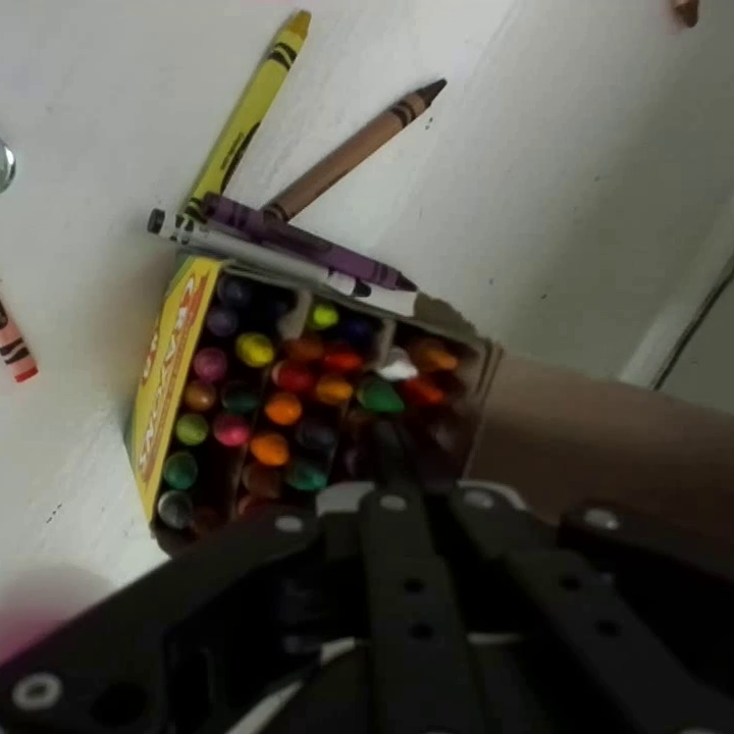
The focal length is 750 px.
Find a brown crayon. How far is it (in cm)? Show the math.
Position in the image: (400, 115)
Edge pixels: (273, 215), (444, 79)
Span in the image = sqrt((444 - 273)^2 + (215 - 79)^2) = 218 px
Real span ≈ 8.0 cm
Distance from the camera = focal length * real span / span in the image = 750 * 8.0 / 218 = 27.5 cm
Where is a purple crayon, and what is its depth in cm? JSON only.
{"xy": [241, 220], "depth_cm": 25.1}
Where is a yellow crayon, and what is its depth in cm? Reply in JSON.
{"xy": [268, 80], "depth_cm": 25.3}
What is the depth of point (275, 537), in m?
0.11
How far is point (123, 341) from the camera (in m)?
0.27
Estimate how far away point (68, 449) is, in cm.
26.9
